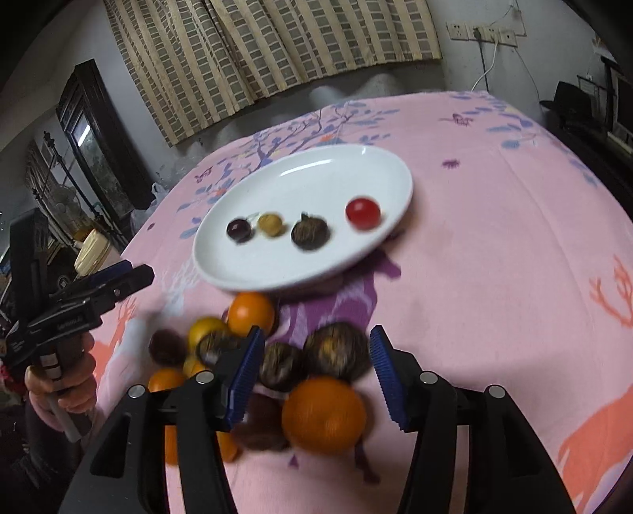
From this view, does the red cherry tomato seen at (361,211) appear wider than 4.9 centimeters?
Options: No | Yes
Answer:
No
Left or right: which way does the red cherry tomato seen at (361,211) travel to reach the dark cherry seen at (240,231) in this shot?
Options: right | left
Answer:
left
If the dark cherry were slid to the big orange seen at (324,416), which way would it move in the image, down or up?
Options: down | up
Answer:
down
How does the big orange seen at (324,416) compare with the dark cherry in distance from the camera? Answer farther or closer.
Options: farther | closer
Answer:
closer
